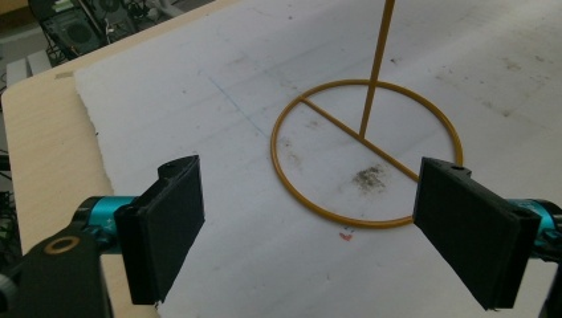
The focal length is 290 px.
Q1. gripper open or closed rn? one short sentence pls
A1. The gripper is open.

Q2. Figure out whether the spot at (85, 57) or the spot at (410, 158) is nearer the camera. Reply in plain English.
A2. The nearer one is the spot at (410, 158).

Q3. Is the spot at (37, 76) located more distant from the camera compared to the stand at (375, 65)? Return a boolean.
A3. true

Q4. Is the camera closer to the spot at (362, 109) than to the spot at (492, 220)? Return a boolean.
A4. false

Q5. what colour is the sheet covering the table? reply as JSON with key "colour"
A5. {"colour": "white"}

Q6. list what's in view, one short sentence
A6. There's a yellow-brown ring with a crossbar and an upright rod, a marked white sheet on a wooden table, two black gripper fingers, and some dark equipment in the background.

